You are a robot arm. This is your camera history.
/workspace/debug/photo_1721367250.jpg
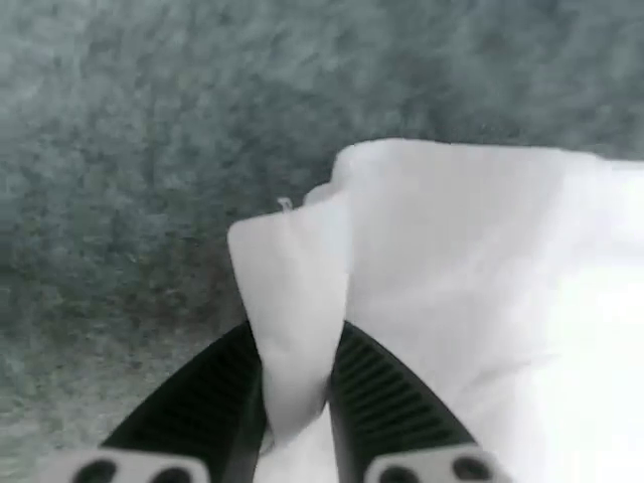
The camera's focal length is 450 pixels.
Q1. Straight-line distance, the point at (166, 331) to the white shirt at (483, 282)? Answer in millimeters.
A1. 92

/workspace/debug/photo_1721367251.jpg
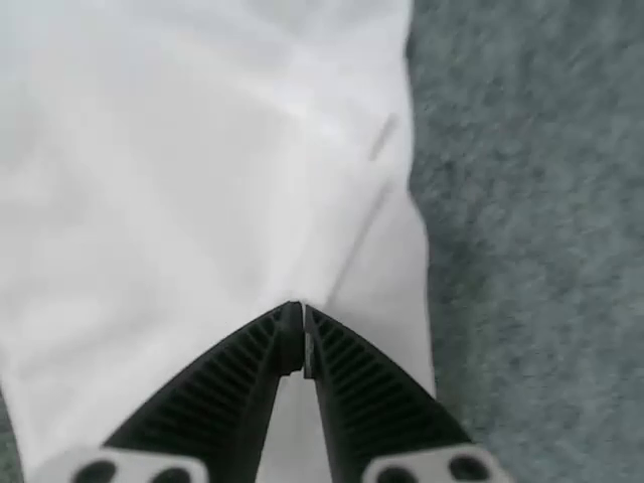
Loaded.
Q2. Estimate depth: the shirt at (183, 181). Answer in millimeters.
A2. 131

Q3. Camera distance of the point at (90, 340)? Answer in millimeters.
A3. 133

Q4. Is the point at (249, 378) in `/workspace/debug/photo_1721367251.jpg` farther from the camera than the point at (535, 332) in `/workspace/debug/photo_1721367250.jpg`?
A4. no

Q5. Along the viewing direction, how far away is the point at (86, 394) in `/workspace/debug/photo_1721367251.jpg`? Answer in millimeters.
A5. 135

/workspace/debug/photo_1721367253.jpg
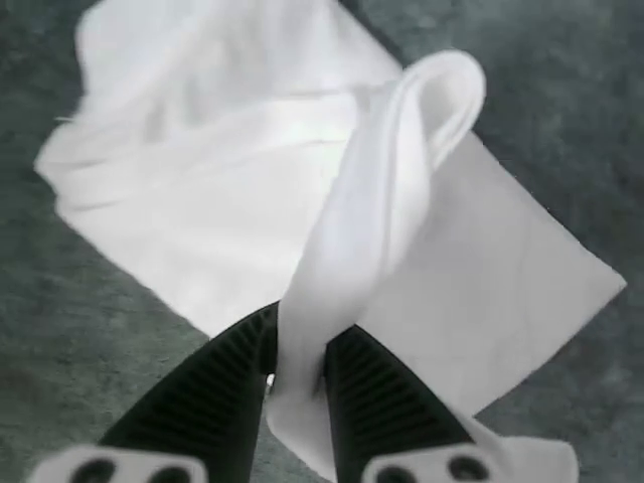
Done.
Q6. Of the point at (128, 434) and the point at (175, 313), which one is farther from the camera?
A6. point at (175, 313)

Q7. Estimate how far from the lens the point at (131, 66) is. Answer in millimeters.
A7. 152

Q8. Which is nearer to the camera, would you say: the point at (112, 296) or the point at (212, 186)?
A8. point at (212, 186)

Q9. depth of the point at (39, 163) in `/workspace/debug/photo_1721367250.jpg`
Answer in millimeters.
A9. 108

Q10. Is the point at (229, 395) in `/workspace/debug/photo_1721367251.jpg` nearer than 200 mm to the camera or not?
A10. yes

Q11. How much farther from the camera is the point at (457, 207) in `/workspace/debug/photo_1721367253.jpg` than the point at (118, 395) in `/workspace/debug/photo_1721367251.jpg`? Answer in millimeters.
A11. 21

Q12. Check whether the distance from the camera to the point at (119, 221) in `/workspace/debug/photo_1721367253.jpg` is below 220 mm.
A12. yes

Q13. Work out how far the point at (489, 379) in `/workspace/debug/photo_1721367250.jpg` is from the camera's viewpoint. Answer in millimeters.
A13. 139

